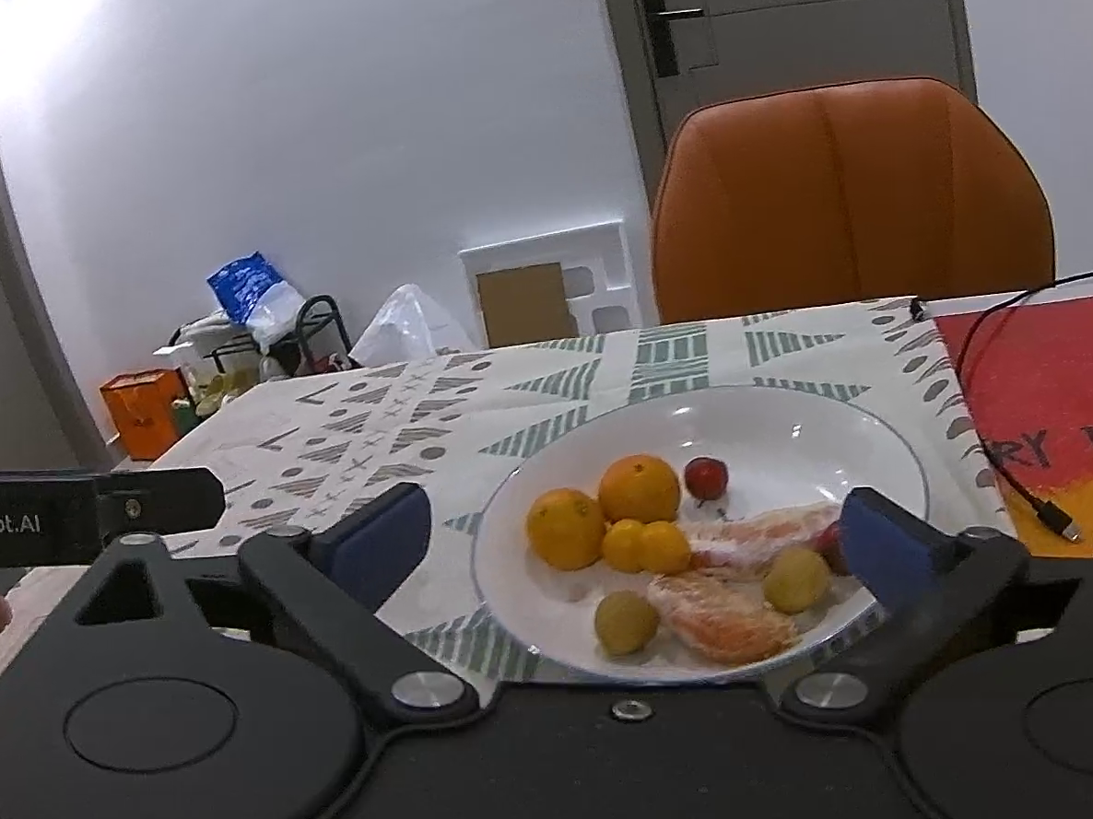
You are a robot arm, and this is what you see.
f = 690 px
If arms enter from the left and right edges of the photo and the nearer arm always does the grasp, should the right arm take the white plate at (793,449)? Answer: yes
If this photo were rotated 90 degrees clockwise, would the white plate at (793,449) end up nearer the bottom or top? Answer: bottom
